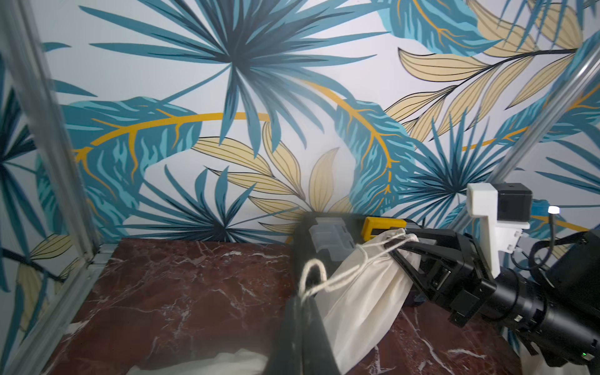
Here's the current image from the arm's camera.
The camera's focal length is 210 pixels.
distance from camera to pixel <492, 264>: 23.2 cm
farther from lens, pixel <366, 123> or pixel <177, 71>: pixel <366, 123>
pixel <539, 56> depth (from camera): 55.4 cm
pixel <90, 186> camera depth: 46.2 cm
